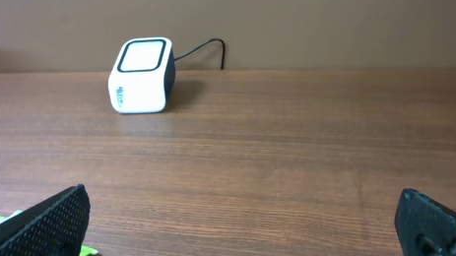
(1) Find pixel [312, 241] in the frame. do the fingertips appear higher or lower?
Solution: higher
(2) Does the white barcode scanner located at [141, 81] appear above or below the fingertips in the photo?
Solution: above
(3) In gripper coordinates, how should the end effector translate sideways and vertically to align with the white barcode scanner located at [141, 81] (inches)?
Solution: 6.1 in left, then 4.9 in down
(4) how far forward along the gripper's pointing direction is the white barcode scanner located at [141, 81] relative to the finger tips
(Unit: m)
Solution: 0.370 m
